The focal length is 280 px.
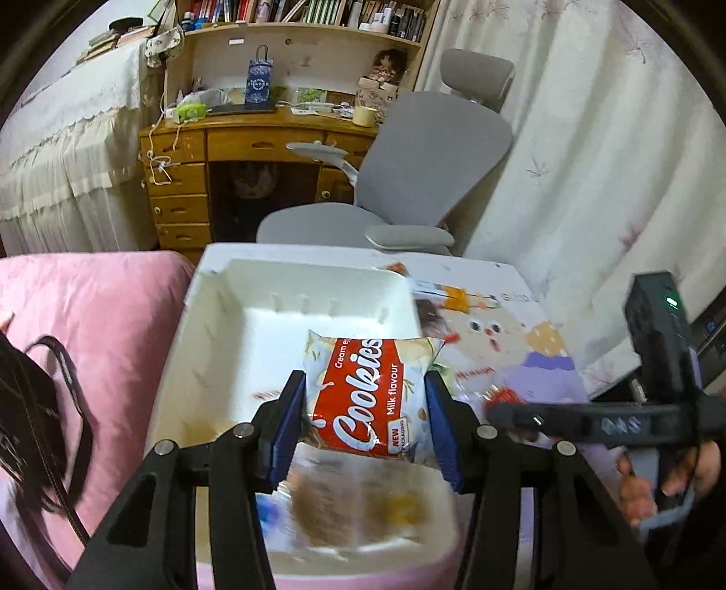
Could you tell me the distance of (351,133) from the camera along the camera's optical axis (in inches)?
37.14

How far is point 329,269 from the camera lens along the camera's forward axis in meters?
0.337

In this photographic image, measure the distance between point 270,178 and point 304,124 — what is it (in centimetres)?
52.1

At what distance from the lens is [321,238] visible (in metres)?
0.840

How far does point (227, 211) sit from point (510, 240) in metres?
1.373

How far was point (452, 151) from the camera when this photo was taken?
0.647 meters

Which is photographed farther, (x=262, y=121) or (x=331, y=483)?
(x=262, y=121)

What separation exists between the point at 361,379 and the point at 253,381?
24.0cm

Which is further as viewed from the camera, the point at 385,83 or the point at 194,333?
the point at 385,83

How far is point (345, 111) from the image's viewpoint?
3.568ft

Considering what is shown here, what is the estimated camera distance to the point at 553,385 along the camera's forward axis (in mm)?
390

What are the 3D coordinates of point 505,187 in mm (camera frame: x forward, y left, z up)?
(520, -318, 267)

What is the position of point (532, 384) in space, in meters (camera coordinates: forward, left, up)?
(0.384, -0.280, -0.125)

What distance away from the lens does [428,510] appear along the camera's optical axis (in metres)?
0.194

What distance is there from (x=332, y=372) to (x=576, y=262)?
55.4 cm

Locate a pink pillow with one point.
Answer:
[105,318]

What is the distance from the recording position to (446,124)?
65.9 cm

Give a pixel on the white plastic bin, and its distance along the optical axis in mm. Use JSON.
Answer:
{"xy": [218, 318], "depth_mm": 333}

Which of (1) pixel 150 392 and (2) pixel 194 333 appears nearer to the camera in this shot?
(2) pixel 194 333
